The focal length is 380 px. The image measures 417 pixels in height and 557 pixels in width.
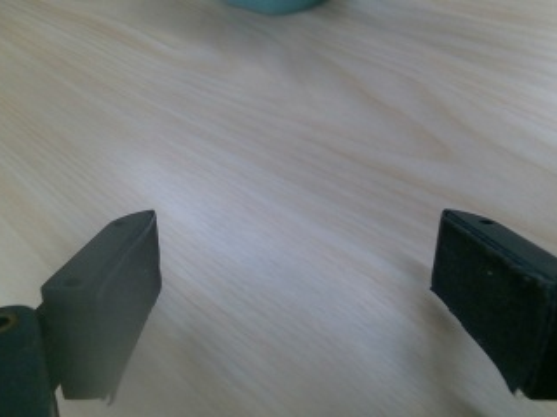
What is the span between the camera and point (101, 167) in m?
0.147

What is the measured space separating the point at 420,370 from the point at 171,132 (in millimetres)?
121

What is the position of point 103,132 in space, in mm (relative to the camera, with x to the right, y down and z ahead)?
(-74, -32, 155)

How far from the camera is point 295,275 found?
4.73 inches

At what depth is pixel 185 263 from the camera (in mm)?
125

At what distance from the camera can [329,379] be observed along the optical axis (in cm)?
10.6

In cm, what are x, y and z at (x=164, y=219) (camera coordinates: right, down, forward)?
(-4.1, 0.4, 13.4)

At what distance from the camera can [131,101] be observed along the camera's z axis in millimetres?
162

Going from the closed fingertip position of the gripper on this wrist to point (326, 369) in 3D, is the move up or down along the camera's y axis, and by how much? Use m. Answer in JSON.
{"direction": "down", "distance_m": 0.037}

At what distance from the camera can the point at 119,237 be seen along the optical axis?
3.21 inches

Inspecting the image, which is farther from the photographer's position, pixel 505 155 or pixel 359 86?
pixel 359 86

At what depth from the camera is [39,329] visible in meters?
0.059

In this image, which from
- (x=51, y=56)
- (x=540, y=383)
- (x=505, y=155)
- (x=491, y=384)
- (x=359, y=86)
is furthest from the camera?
(x=51, y=56)

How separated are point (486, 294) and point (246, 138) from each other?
9.9 cm

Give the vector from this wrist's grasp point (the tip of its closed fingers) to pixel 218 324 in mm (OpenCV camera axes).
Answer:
(-22, 27, 3)

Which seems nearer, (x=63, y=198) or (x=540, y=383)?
(x=540, y=383)

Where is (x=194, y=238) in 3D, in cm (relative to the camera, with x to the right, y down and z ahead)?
(-2.9, 1.0, 12.9)

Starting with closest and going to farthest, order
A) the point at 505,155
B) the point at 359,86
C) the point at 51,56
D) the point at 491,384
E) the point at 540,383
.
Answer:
1. the point at 540,383
2. the point at 491,384
3. the point at 505,155
4. the point at 359,86
5. the point at 51,56

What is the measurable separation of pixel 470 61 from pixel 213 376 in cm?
15.2

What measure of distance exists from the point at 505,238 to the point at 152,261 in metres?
0.079

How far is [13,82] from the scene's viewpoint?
0.177 m

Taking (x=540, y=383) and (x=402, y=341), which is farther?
(x=402, y=341)

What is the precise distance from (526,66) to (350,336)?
0.415 ft

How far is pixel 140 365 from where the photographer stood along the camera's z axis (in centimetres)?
11.1

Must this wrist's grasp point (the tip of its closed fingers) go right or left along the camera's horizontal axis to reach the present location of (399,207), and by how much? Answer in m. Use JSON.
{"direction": "right", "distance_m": 0.036}

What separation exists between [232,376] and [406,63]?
13.6cm

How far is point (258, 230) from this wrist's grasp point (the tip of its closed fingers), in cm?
1.9
